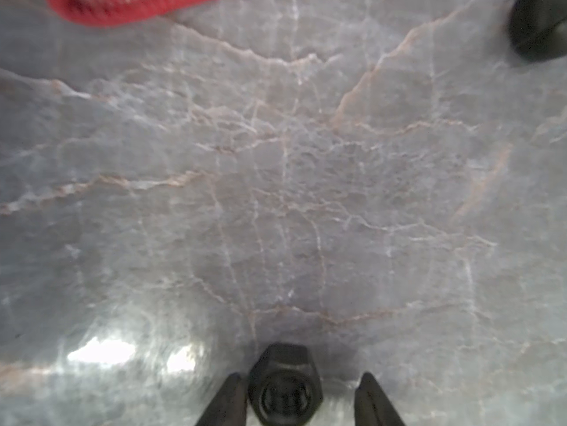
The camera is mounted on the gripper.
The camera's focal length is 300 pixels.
what correction lines the end effector up with the nut at (285, 384)? horizontal and vertical -> 0.4 centimetres left / 1.0 centimetres up
How far away from the viewer does the nut at (285, 384) sit? -> 8.7 centimetres
